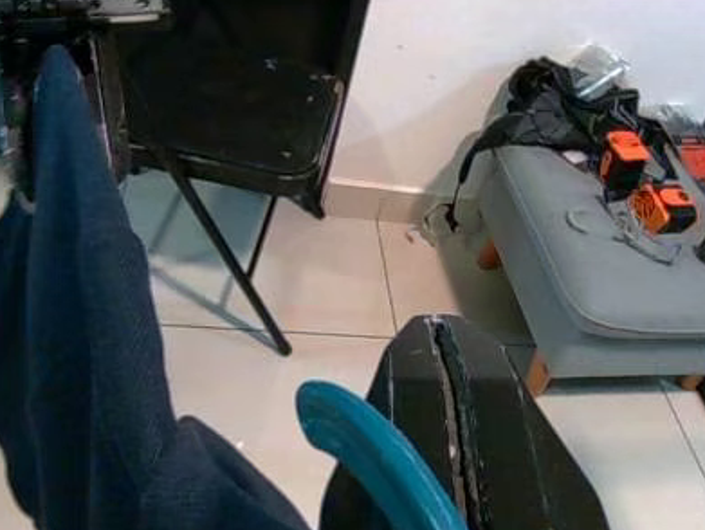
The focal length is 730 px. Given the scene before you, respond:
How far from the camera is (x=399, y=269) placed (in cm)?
153.7

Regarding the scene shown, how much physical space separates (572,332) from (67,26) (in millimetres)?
993

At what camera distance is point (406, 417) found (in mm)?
76

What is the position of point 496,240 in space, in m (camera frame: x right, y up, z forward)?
(0.275, 0.048, 1.384)

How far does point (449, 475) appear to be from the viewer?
2.78 inches

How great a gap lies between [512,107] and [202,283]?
68.2cm

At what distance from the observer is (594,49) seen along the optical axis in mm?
1355

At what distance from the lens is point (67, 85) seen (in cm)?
25.8

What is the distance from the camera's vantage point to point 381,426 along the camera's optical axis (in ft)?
0.23

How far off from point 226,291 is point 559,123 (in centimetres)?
69.6

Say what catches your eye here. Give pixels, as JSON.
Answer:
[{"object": "teal plastic hanger", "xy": [399, 527]}]

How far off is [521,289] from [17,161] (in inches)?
43.09

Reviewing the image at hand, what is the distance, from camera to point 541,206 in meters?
1.21

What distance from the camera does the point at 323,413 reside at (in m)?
0.07

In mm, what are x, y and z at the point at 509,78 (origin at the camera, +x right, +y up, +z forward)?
(304, 364, 1390)
